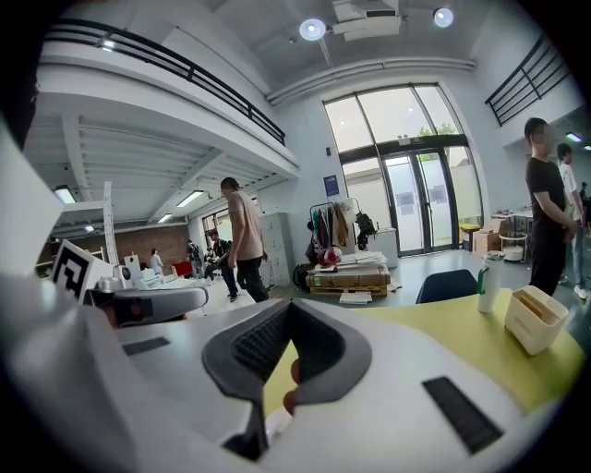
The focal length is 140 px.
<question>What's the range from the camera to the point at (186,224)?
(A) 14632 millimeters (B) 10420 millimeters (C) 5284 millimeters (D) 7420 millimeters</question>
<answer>C</answer>
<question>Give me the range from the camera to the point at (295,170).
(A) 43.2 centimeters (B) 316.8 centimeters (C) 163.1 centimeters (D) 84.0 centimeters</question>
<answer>B</answer>
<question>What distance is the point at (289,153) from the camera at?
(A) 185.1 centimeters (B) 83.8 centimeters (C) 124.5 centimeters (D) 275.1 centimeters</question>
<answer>D</answer>
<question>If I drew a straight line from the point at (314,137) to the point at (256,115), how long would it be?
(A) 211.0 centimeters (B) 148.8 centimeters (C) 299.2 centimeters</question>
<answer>B</answer>
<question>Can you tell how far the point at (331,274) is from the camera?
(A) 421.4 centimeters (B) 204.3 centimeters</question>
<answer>B</answer>
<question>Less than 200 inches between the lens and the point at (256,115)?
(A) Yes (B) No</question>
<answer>A</answer>
